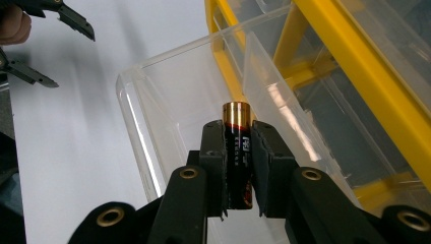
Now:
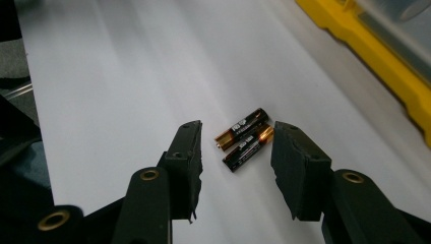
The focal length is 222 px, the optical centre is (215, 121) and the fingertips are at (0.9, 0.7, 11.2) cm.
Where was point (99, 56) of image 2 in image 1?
[73, 120]
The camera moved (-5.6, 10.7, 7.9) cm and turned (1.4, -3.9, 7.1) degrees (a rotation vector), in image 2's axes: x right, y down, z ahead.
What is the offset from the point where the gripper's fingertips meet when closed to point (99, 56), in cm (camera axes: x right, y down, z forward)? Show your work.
In image 1: (73, 120)
Lens distortion: small
With the camera's turn undone = (73, 120) rotated by (-1.4, 3.9, -7.1) degrees = (95, 141)
Parallax in y = 141 - 56 = 85 px
Pixels from centre = 141 - 121 = 20 px
Depth = (focal length * move down - pixels from centre * move ahead) / parallax = (222 * 10.7 - 20 * 7.9) / 85 = (2375.4 - 158) / 85 = 2217.4 / 85 = 26.1 cm
Right of the camera: about -13.8 cm
Down from the camera: about -7.8 cm
From the fingertips = (right, down, depth) - fingertips = (-13.8, -7.8, 26.1) - (0.9, 0.7, 11.2) = (-14.7, -8.5, 14.9) cm
Between the fingers? no
